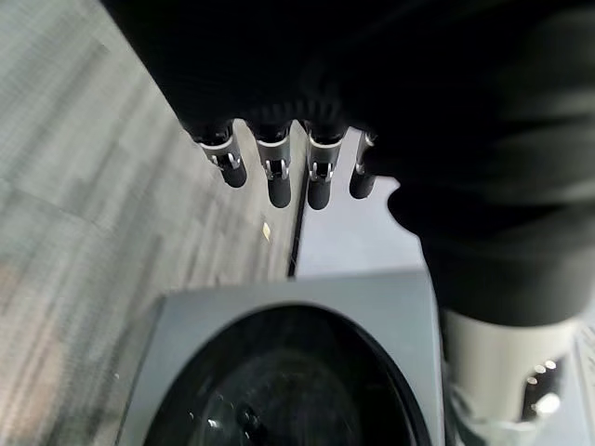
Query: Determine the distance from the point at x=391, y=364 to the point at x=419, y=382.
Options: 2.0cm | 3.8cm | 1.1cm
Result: 3.8cm
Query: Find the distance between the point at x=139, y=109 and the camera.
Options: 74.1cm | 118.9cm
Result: 74.1cm
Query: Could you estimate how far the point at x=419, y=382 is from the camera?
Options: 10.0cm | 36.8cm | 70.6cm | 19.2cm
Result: 36.8cm
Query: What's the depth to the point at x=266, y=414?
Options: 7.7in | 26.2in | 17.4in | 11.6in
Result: 17.4in
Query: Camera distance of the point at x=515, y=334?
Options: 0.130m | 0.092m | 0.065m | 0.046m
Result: 0.065m
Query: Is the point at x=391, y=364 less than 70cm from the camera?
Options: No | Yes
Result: Yes
